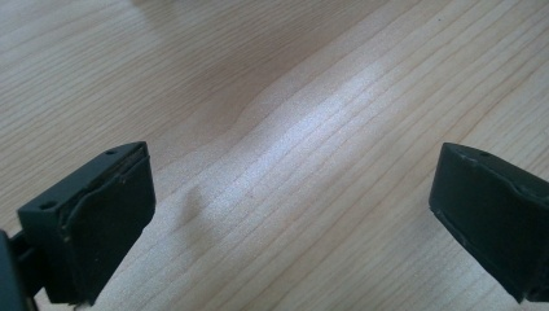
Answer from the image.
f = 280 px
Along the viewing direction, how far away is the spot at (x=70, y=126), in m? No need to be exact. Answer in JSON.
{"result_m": 0.13}

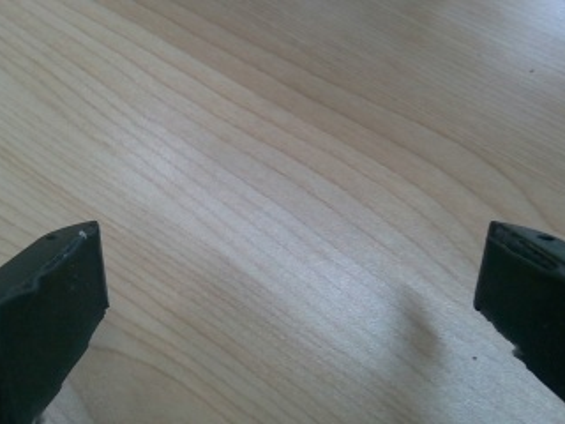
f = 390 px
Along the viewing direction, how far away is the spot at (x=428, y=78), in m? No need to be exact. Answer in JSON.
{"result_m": 0.16}

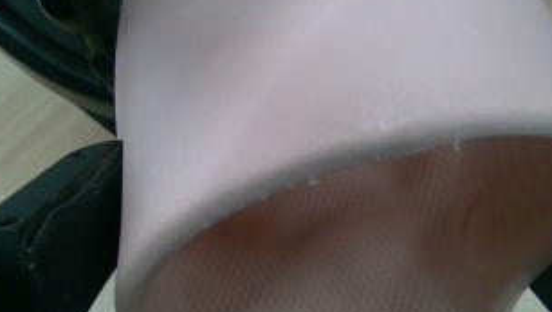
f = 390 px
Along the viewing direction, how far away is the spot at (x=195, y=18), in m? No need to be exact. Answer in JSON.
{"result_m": 0.07}

